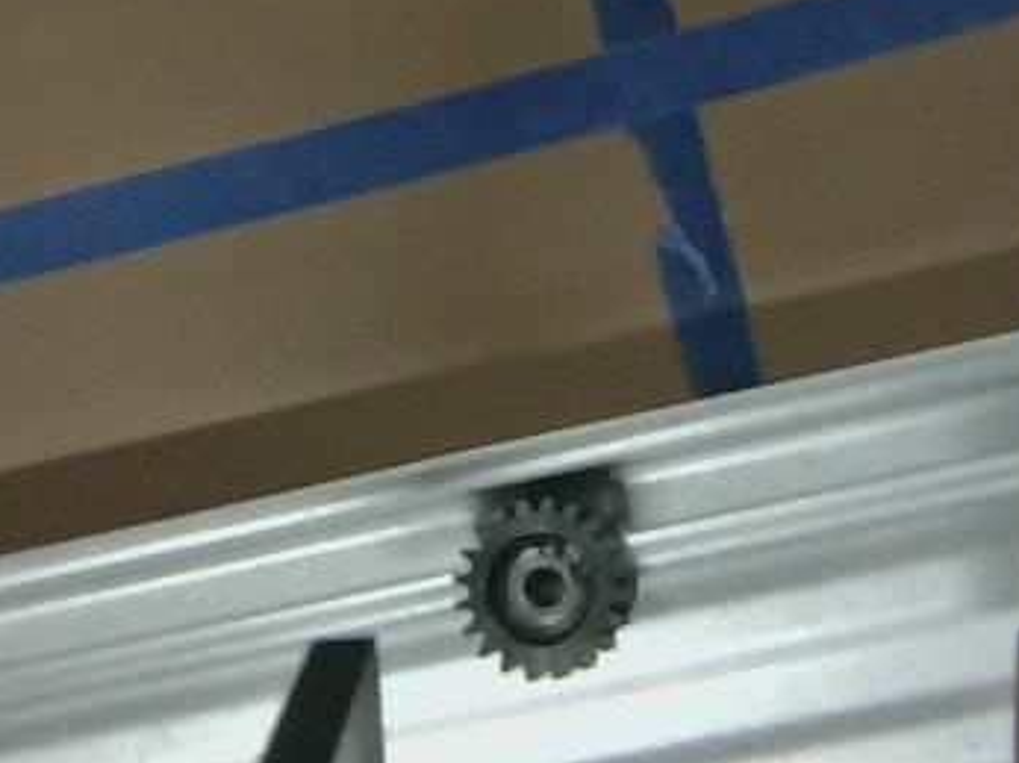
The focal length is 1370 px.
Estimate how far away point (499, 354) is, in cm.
18.0
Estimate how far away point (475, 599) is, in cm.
16.7
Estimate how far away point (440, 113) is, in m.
0.18
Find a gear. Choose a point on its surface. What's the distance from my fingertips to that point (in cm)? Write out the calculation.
Where the fingertips would meet: pixel (692, 693), depth ~ 16.0 cm
Gear: pixel (549, 581), depth ~ 17.1 cm
Forward = object depth - fingertip depth = 17.1 - 16.0 = 1.1 cm
Right of the fingertips ~ -1.7 cm
Down from the fingertips ~ -1.0 cm
Straight-line distance = sqrt(forward**2 + right**2 + down**2) = sqrt(1.1**2 + (-1.7)**2 + (-1.0)**2) = 2.3 cm
